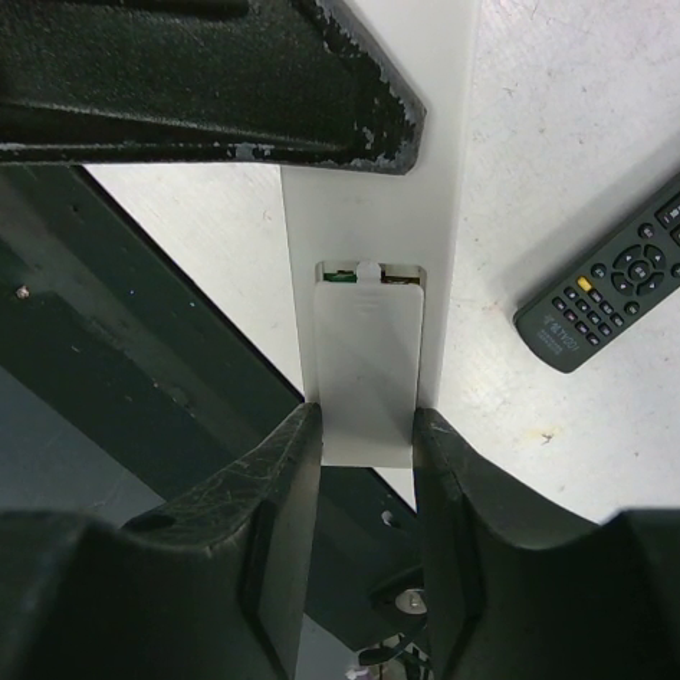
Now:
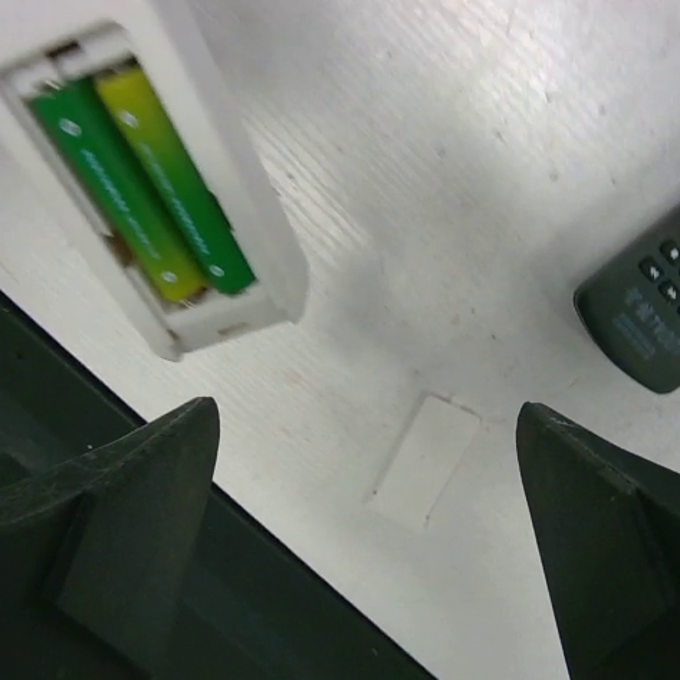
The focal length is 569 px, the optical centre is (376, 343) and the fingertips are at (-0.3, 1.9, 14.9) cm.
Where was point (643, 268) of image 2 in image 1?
[554, 303]
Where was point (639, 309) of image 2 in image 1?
[552, 326]
